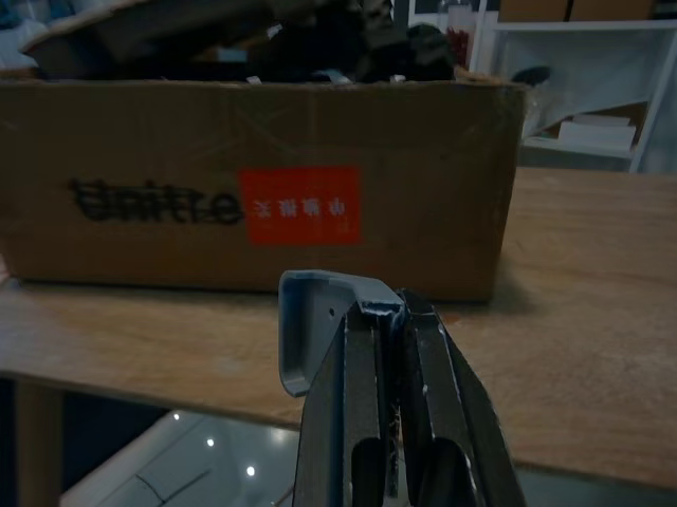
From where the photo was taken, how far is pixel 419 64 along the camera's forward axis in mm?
339

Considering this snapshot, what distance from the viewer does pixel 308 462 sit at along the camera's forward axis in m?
0.064

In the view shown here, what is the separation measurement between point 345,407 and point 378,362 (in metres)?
0.012

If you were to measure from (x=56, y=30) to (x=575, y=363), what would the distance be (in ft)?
1.838

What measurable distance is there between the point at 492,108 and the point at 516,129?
0.025m

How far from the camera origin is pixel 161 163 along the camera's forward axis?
345mm

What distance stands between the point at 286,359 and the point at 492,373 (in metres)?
0.197

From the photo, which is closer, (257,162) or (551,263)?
(257,162)

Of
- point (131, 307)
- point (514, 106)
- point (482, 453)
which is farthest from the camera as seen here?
point (131, 307)

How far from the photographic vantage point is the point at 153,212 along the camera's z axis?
0.369 m

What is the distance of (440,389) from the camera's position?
0.071 meters

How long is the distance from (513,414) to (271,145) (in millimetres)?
252

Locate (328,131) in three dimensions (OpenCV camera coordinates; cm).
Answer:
(-1.2, -9.1, 32.1)

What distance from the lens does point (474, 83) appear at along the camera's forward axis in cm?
29.9

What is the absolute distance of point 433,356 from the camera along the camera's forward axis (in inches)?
3.03

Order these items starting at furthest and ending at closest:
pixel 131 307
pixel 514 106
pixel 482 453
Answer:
pixel 131 307 > pixel 514 106 > pixel 482 453

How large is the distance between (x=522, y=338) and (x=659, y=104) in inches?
52.81

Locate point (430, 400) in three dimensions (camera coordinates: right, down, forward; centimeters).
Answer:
(1.4, 2.4, 6.9)

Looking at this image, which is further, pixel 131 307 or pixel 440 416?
pixel 131 307

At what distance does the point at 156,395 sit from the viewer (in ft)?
0.947

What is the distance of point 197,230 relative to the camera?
0.372 m

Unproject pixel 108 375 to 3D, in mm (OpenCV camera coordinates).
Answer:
(-171, 89, 305)

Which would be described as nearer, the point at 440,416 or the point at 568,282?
the point at 440,416
